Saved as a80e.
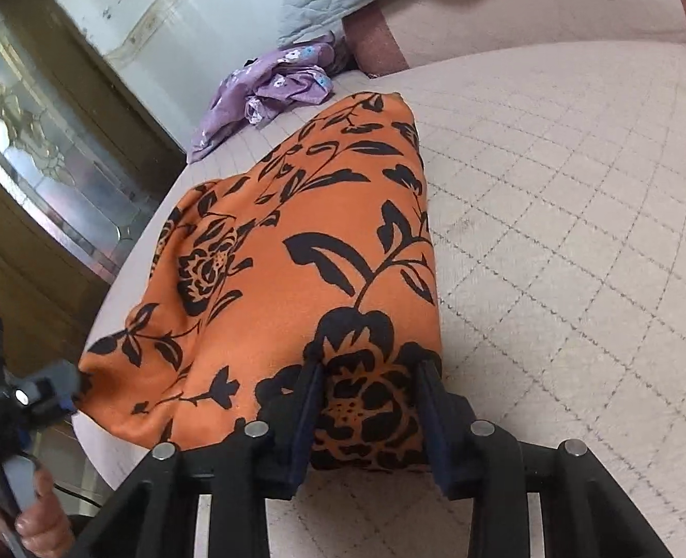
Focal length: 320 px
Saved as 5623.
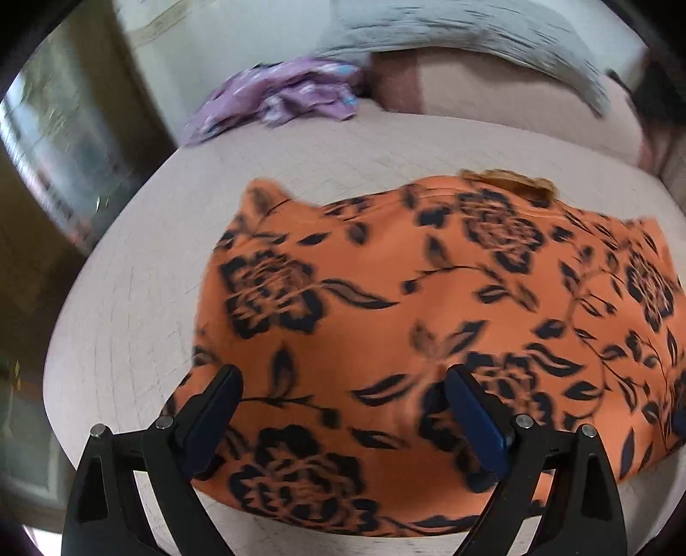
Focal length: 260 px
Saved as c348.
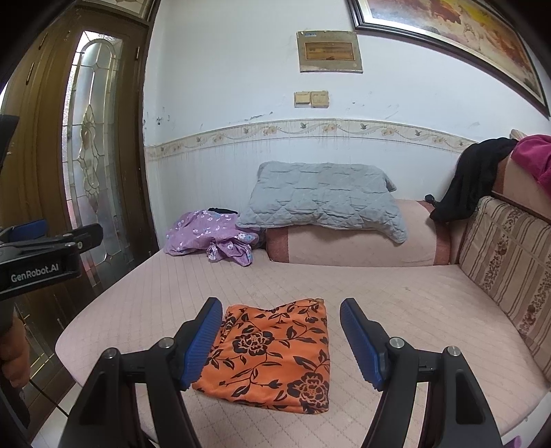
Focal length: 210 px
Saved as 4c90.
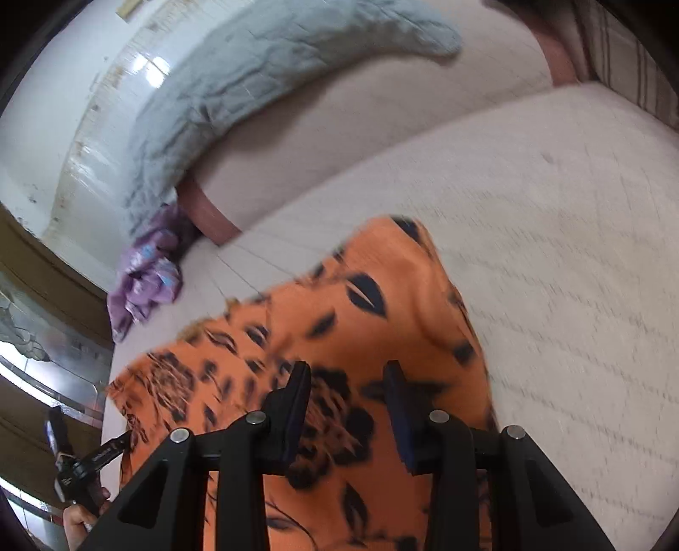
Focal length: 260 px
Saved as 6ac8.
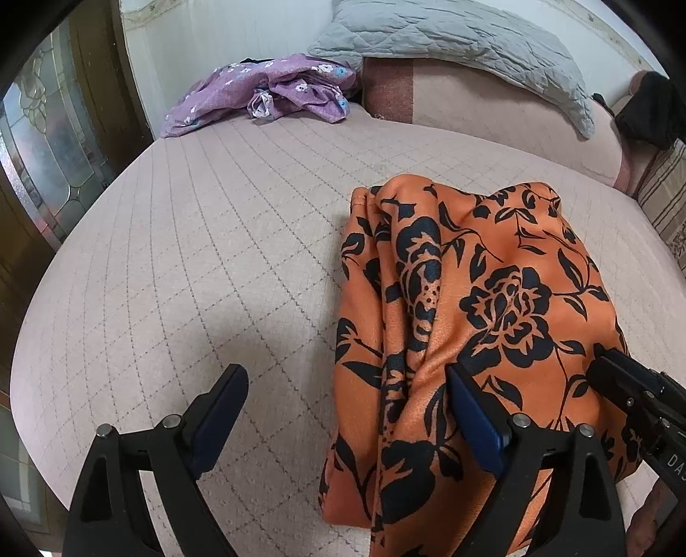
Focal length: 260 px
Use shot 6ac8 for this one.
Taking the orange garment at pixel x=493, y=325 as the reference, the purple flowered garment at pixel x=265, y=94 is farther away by 0.244 m.
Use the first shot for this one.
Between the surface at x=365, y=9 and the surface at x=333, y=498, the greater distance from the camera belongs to the surface at x=365, y=9.
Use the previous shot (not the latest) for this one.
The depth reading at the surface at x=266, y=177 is 0.350 m.
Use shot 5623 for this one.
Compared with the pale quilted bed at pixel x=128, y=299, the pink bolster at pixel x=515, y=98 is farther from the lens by 0.096 m.
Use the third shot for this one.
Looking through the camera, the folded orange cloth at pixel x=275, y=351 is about 0.360 m away.
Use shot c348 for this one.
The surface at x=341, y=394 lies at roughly 0.305 m from the camera.
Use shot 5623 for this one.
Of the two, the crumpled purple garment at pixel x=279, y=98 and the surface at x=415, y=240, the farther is the crumpled purple garment at pixel x=279, y=98.
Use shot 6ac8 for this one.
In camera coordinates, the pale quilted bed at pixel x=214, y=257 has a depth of 0.217 m.
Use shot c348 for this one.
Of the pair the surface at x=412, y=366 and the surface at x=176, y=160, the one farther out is the surface at x=176, y=160.
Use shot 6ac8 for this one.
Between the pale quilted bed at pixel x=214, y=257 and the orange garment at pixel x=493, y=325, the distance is 0.221 m.
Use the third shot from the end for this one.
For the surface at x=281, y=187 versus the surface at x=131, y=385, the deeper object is the surface at x=281, y=187.
